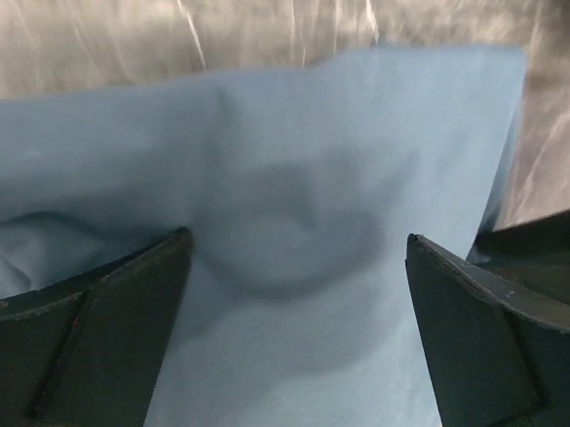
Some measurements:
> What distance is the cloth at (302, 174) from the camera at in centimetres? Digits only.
17.6
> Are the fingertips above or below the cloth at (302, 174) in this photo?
below
